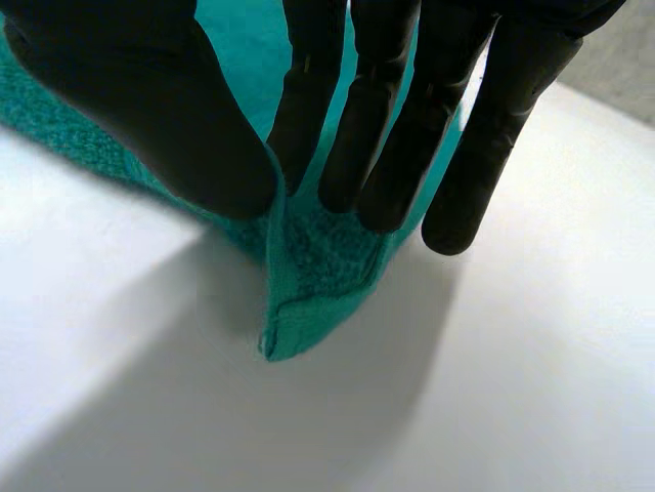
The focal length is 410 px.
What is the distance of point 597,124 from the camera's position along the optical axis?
1.557 ft

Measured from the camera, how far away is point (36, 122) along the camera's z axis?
23.0 centimetres

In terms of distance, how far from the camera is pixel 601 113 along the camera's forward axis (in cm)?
51.8

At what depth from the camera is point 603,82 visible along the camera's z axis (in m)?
0.554

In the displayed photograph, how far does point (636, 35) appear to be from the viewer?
0.516m

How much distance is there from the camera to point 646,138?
19.28 inches
